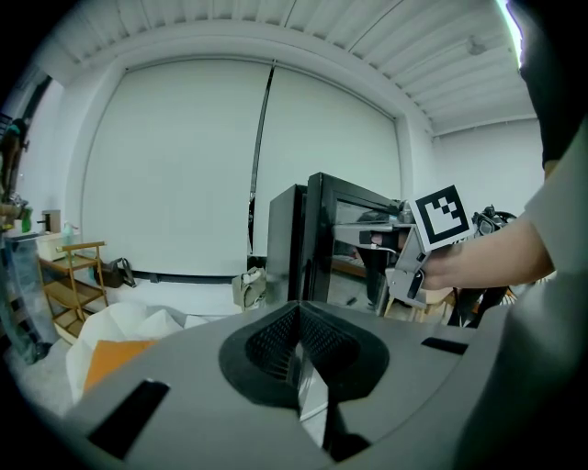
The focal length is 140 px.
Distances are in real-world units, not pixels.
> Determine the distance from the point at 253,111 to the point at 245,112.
6.1 centimetres
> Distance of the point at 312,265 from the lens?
23.0 centimetres
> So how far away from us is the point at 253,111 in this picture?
89.4 centimetres
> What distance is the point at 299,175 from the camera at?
110.5 centimetres
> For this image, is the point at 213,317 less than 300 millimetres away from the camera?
no
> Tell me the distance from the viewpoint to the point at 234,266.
99.6 centimetres
